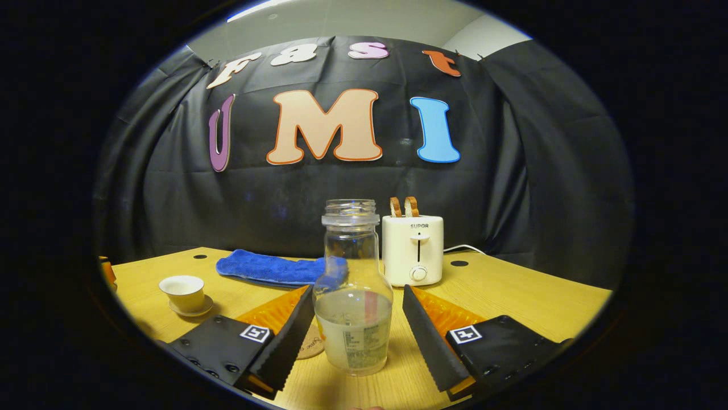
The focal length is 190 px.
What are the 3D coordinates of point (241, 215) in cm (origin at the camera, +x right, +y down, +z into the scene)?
(-43.2, 2.0, 52.0)

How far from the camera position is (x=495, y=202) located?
0.584 meters

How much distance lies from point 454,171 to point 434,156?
9.7 centimetres

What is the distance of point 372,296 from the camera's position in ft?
0.356

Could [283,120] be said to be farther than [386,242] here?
Yes

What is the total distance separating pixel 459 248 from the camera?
0.600 meters

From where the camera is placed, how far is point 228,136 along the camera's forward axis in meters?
0.391

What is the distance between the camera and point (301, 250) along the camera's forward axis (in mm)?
550

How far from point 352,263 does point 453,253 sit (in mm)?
618

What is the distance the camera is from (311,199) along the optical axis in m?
0.517

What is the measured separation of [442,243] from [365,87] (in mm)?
618

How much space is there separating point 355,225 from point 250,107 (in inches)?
28.15

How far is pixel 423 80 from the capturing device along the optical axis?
53.1 cm

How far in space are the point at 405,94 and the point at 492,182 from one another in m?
0.509

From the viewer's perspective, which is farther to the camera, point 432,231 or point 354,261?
point 432,231

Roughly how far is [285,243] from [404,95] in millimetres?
723

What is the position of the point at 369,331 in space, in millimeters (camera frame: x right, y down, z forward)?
(3, 98, 102)

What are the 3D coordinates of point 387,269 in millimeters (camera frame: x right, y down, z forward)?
(45, 136, 350)

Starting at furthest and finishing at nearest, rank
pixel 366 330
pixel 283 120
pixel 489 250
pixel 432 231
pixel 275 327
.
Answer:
pixel 489 250
pixel 283 120
pixel 432 231
pixel 366 330
pixel 275 327

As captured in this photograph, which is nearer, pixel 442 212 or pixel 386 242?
pixel 386 242

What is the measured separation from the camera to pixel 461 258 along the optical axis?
20.84 inches

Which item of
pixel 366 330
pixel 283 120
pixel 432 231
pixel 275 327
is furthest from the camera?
pixel 283 120

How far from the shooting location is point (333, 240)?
0.114 m
